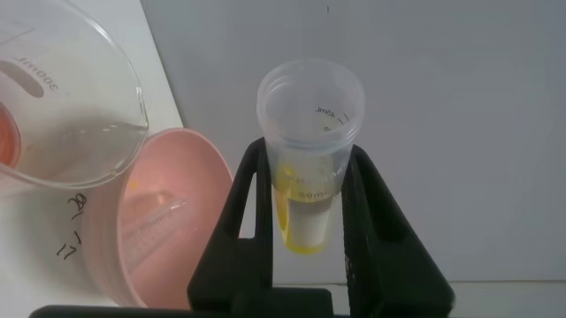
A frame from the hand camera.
Q: Need depth of the point at [337, 263] from the camera.
A: 0.370m.
Q: How far do you reckon the point at [286, 23] is from the point at [337, 263]?
A: 0.290m.
Q: If I drew a straight line from the point at [412, 111] to the point at [279, 35], how long would it be?
A: 0.153m.
